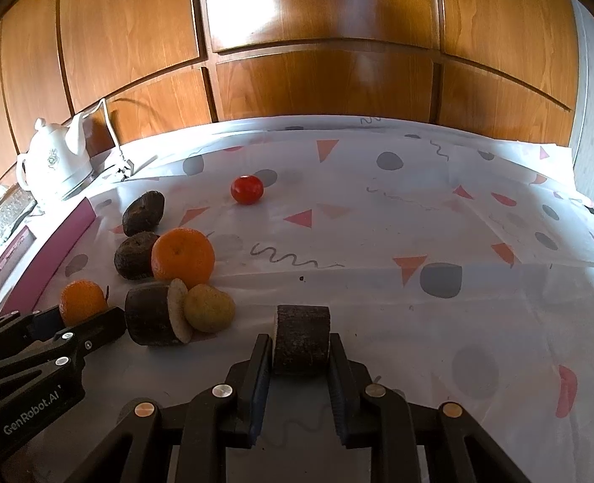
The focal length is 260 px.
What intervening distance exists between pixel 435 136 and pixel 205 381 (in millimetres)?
439

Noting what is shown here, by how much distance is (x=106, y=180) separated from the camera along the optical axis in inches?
14.52

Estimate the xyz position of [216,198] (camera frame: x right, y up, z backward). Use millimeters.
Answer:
(-80, 44, -249)

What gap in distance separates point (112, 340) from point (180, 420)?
9.1 centimetres

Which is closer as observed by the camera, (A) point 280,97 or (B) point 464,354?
(B) point 464,354

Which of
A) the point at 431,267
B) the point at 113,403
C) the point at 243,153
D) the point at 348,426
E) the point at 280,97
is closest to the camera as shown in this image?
the point at 348,426

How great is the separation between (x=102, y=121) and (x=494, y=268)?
68.9 cm

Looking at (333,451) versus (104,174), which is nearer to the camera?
(333,451)

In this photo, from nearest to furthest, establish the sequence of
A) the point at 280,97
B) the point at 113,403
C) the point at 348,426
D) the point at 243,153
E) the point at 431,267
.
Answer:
1. the point at 348,426
2. the point at 113,403
3. the point at 431,267
4. the point at 243,153
5. the point at 280,97

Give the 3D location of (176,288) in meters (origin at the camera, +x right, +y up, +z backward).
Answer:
(-0.060, -0.022, -0.117)

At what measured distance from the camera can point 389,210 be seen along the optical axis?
211 mm

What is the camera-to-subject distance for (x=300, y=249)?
180 mm

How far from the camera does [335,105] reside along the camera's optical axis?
0.389 meters

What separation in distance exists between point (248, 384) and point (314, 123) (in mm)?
402

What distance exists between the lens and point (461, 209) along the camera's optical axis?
21.1 cm

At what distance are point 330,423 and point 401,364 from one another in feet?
0.145

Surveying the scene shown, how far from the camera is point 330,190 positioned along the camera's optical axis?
0.242 m

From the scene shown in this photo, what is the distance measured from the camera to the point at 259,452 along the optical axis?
0.256ft

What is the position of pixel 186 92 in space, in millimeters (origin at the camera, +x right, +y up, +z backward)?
(-198, 277, -387)

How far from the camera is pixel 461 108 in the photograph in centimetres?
34.7

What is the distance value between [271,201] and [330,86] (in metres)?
0.268

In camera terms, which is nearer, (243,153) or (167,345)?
(167,345)

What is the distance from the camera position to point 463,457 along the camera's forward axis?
0.123ft
